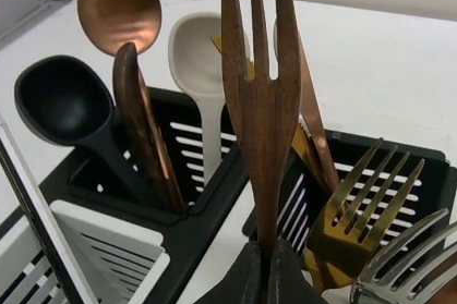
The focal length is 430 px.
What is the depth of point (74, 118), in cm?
23.6
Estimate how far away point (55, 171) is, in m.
0.232
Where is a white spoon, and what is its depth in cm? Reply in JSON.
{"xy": [194, 61], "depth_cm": 24.0}
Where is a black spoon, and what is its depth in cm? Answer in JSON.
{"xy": [63, 102], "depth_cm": 23.2}
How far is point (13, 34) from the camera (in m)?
0.630
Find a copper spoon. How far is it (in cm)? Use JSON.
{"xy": [120, 12], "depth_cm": 24.7}
